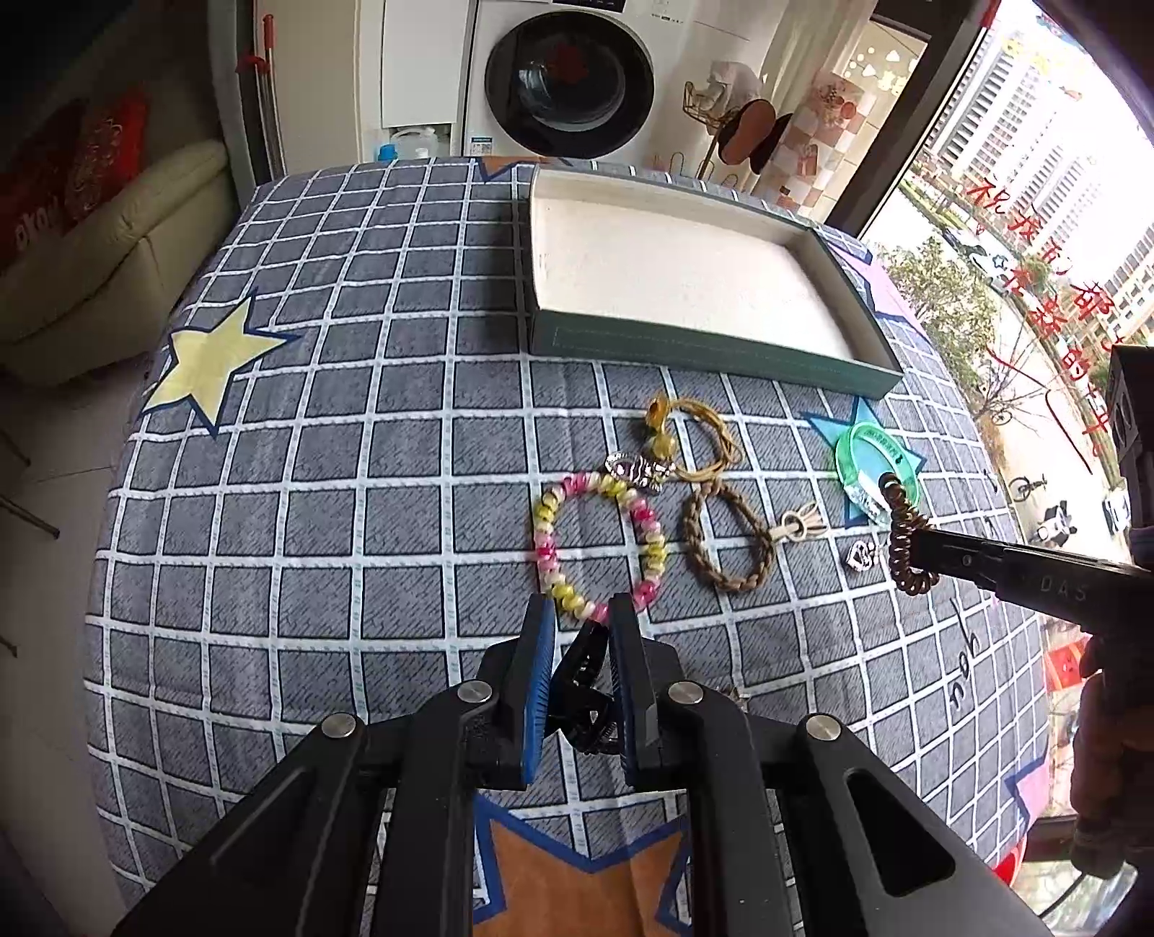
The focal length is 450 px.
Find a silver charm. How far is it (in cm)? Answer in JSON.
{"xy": [635, 470], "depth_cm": 22.6}
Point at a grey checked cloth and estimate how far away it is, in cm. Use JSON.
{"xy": [334, 551], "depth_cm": 18.3}
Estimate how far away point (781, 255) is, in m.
0.373
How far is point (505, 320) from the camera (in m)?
0.262
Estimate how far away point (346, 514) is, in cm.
19.2
